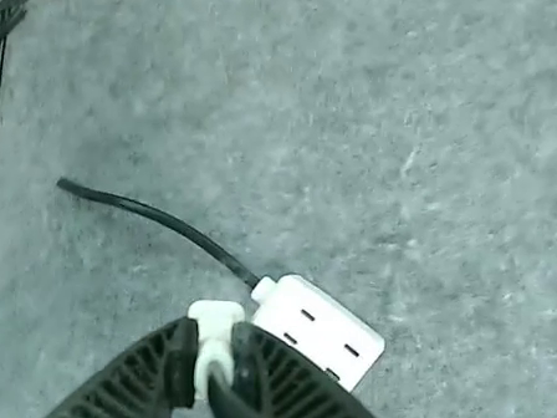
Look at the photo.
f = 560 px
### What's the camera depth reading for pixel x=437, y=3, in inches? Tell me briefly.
9.3 inches from the camera.

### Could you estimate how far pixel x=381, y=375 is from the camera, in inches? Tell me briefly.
About 9.0 inches from the camera.

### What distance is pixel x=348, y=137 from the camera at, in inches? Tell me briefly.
The depth is 9.5 inches.

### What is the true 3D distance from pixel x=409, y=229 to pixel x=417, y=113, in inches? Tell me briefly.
Best guess: 1.9 inches.

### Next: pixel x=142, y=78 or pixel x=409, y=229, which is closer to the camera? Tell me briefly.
That's pixel x=409, y=229.

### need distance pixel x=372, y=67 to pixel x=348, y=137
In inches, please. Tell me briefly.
Somewhere around 1.2 inches.

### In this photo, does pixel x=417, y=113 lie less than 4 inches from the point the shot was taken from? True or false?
false

